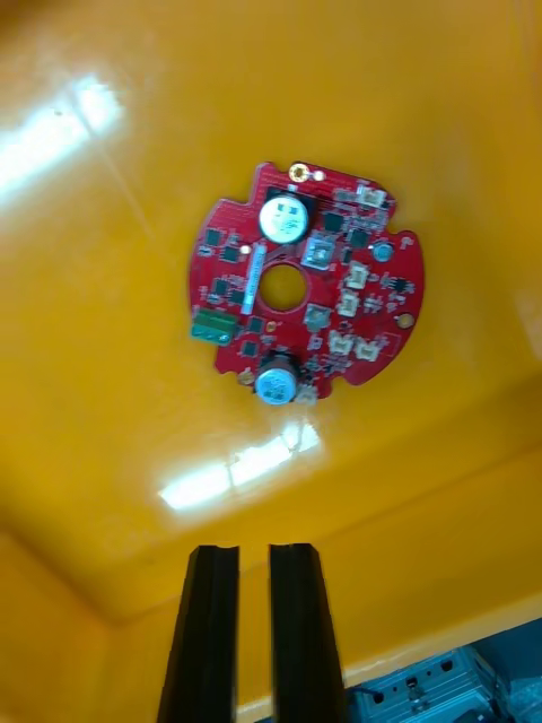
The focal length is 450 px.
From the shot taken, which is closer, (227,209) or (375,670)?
(227,209)

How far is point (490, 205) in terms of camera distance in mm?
173

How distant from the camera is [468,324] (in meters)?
0.194

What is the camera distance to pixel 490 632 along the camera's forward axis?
18.1cm

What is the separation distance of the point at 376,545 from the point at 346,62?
0.215 meters

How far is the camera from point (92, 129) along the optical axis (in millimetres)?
153

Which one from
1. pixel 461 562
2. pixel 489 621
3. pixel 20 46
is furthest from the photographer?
pixel 461 562

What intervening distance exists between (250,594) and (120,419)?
0.397ft

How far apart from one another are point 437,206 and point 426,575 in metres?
0.165

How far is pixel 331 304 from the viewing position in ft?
0.569

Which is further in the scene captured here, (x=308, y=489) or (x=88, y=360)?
(x=308, y=489)

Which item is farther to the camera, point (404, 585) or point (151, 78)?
point (404, 585)

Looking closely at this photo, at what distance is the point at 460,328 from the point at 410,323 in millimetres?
35

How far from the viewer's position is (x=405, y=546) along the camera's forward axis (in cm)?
22.0

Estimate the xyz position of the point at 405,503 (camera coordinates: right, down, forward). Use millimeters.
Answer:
(78, 82, 237)

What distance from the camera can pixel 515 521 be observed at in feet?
0.669

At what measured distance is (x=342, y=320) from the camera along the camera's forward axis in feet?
0.578

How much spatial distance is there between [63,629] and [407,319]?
9.39 inches

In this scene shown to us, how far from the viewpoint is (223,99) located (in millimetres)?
151

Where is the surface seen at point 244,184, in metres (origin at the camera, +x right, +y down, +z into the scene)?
(-0.006, -0.061, 0.164)

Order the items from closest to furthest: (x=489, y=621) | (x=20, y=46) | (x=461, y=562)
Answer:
(x=20, y=46) → (x=489, y=621) → (x=461, y=562)

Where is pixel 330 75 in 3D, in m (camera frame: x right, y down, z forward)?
(0.024, -0.094, 0.150)

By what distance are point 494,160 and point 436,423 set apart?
0.118 metres
